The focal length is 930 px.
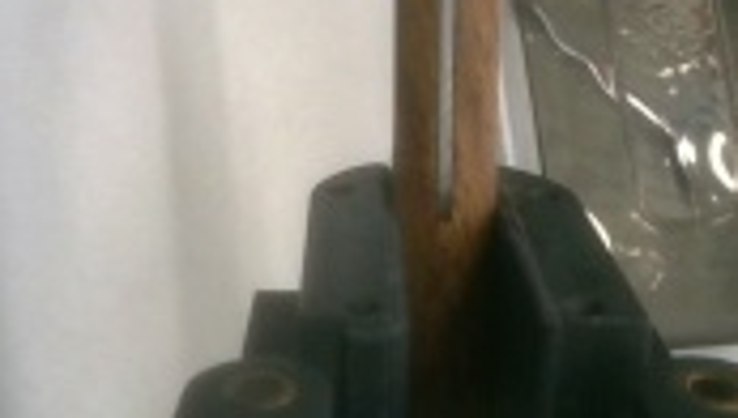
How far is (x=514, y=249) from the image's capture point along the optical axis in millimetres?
85

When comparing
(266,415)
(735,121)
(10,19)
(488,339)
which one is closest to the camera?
(266,415)

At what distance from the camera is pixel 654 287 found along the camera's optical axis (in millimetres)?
261

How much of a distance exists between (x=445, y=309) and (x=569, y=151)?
19.8 centimetres

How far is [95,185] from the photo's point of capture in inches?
5.78

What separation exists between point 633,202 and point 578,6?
6.2 centimetres

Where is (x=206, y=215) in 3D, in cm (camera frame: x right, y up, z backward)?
(-2.9, -0.1, -16.7)

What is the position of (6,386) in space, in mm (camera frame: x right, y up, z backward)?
(-50, -24, -128)

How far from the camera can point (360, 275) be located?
80 mm

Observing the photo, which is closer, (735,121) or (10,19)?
(10,19)

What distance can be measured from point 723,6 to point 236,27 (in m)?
0.143

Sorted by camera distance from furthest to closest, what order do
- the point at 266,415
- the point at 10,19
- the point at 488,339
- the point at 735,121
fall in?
the point at 735,121 > the point at 10,19 > the point at 488,339 > the point at 266,415

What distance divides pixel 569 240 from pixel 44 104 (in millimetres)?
90

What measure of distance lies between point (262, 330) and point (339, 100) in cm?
13.2

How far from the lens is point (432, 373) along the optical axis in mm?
88

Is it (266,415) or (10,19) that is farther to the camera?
(10,19)

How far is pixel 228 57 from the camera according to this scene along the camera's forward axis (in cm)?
17.9

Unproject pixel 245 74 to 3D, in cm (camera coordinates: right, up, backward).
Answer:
(-2.4, 2.7, -18.2)

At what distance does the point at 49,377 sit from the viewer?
13.4 centimetres

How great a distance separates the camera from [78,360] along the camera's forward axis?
13.9 centimetres

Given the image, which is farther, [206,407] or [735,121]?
[735,121]

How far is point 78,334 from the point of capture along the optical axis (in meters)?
0.139
